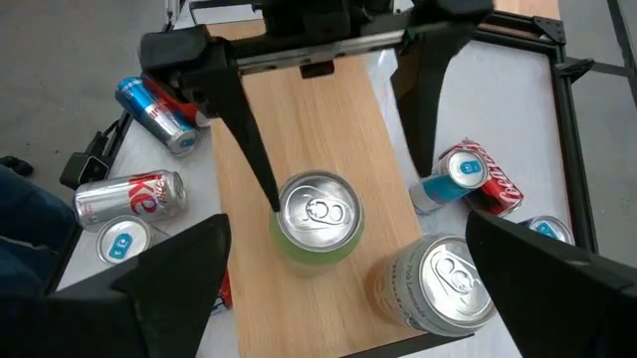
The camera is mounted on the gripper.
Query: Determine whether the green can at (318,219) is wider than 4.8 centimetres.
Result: Yes.
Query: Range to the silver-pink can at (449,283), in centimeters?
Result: 19.6
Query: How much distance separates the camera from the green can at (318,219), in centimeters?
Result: 20.0
